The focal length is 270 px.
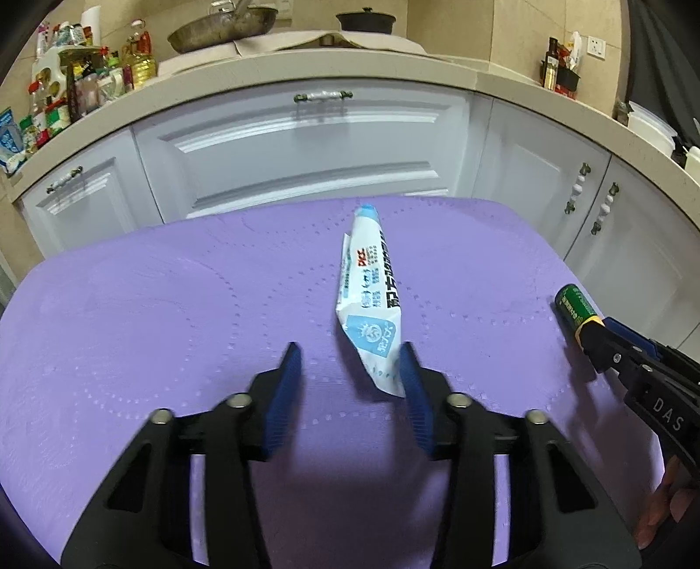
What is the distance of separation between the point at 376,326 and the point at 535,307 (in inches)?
5.17

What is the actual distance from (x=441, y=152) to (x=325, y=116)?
0.34m

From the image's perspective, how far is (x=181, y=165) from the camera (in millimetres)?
436

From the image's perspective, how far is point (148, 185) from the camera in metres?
0.42

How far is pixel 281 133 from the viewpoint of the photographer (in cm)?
47.7

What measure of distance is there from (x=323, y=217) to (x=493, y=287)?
159 mm

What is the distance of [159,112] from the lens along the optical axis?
1.095 ft

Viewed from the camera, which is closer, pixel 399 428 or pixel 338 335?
pixel 399 428

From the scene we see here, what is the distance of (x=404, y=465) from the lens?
0.11 m

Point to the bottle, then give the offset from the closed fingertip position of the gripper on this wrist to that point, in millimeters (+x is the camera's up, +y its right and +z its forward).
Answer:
(575, 308), offset (17, 158, 12)

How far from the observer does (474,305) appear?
0.17 metres

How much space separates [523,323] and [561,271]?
0.10 metres

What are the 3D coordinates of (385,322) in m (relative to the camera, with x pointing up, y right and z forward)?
(-0.020, 0.017, 0.136)

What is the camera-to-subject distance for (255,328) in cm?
16.0

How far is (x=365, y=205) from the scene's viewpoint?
0.656ft

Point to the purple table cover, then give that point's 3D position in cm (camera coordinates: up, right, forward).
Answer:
(174,306), at (-1.7, -13.2, 16.9)

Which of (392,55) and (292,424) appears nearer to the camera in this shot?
(292,424)

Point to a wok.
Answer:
(223, 26)

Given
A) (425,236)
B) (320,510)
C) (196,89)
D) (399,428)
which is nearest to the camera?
(320,510)

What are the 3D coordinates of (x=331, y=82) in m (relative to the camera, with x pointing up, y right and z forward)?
(0.402, -0.042, 0.430)
